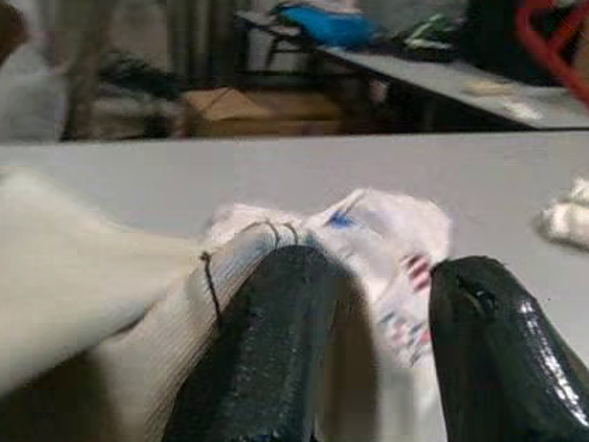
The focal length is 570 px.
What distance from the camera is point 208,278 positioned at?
0.315ft

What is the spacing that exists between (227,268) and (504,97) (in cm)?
106.9

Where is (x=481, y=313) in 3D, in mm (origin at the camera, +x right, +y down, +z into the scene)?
(25, 12, 75)

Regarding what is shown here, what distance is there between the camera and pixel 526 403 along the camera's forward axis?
0.061 metres

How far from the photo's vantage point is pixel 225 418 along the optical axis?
6.0 centimetres

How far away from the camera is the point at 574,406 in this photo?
60 millimetres

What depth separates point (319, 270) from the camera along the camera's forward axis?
0.290 feet

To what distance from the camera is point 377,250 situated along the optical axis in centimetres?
38.5

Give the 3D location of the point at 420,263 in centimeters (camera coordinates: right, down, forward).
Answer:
(8.6, 2.9, 38.8)

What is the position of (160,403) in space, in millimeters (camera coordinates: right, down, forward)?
(-20, 27, 86)

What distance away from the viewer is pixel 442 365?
9.0cm

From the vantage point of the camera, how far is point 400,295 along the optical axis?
1.157 ft

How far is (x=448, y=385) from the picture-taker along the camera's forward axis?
0.087 metres

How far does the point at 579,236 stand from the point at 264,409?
1.636 ft
